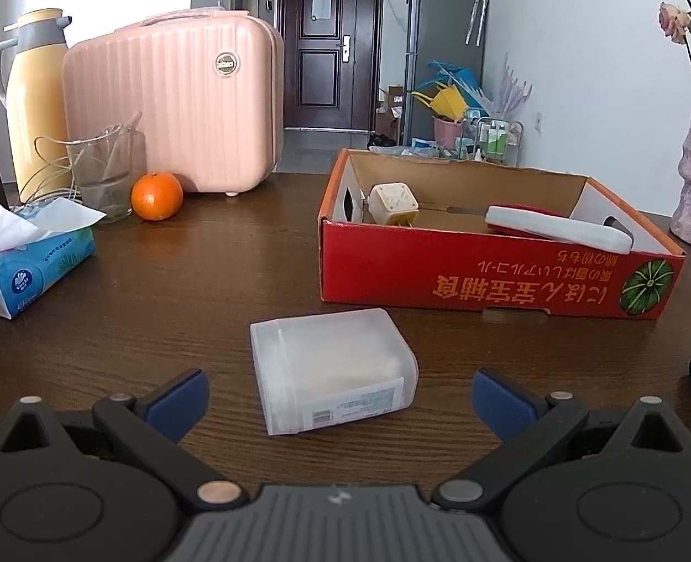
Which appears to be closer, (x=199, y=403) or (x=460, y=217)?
(x=199, y=403)

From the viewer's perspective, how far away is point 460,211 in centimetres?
51.0

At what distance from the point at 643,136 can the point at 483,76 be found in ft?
6.636

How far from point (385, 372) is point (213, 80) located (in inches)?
15.98

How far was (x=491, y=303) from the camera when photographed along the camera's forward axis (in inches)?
12.58

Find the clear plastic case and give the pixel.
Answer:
(332, 371)

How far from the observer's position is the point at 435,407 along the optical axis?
0.787ft

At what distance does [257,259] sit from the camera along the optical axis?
0.390 meters

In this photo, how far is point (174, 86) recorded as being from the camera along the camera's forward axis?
0.438 meters

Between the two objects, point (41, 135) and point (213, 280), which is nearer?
point (213, 280)

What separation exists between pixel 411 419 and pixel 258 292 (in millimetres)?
172

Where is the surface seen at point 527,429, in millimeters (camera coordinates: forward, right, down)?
(79, 39, 32)

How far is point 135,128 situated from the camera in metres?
0.463

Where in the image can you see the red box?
(499, 284)

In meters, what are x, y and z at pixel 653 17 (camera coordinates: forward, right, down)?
(0.744, 0.883, -0.741)

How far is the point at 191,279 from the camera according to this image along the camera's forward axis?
1.161 feet

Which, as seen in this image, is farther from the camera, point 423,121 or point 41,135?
point 423,121

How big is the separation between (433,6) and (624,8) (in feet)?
6.331

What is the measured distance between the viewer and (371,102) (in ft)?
14.596
